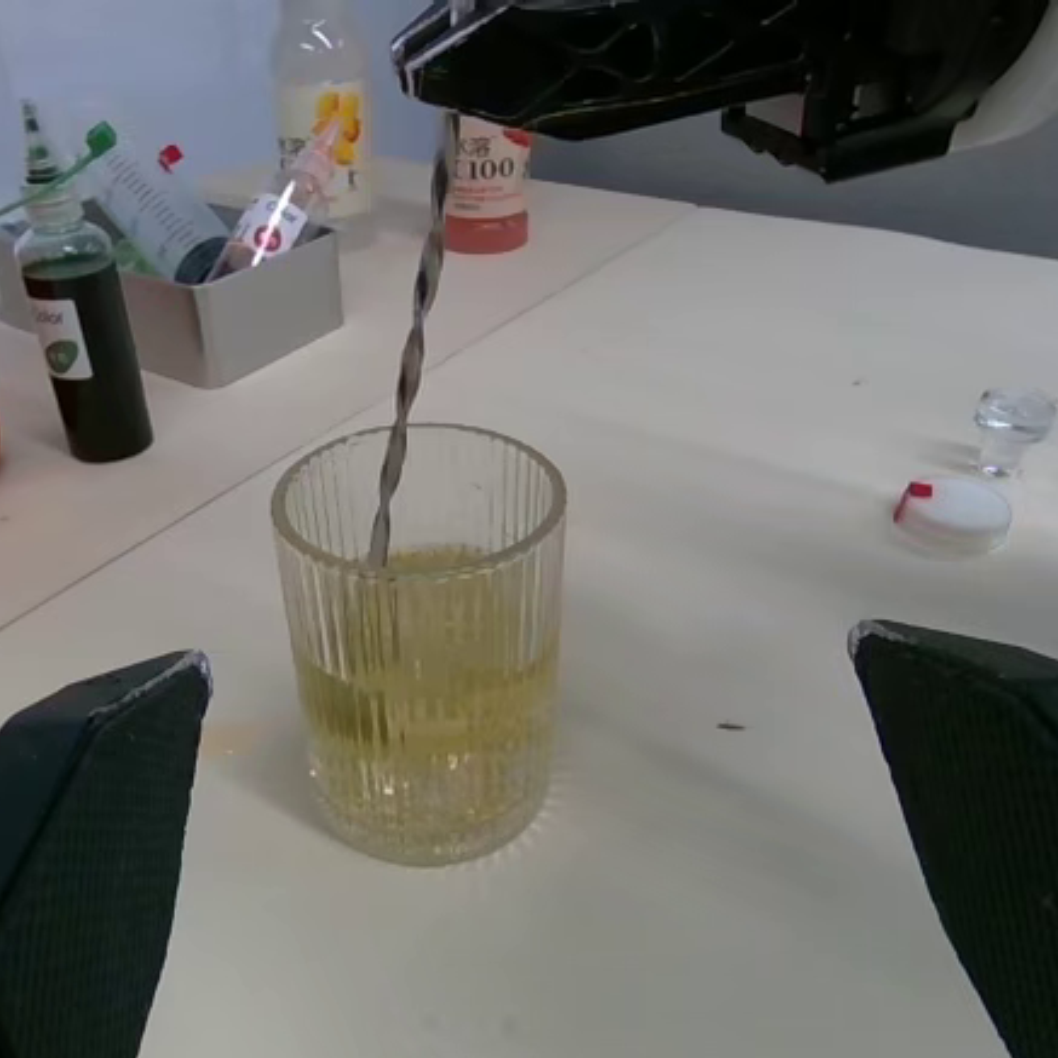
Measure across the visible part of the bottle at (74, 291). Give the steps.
True size ≈ 14.3 cm
Edge pixels: (24, 102), (119, 458)
Size in the image = √((119 − 24)² + (458 − 102)²) = 368 px
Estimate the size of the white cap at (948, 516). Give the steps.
True size ≈ 4.2 cm
Edge pixels: (894, 516), (1010, 516)
Size in the image = 1010 − 894 = 116 px
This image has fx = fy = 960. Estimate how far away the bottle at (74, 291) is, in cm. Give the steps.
Depth = focal length × true size / size in the image = 960 × 14.3 / 368 = 37.3 cm
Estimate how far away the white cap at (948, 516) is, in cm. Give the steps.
Depth = focal length × true size / size in the image = 960 × 4.2 / 116 = 34.8 cm
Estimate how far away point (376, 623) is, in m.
0.212
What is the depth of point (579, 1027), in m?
0.211
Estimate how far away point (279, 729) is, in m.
0.291
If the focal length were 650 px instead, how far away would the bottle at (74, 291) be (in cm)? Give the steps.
Depth = focal length × true size / size in the image = 650 × 14.3 / 368 = 25.3 cm
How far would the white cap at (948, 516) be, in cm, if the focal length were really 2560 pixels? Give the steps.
Depth = focal length × true size / size in the image = 2560 × 4.2 / 116 = 92.7 cm
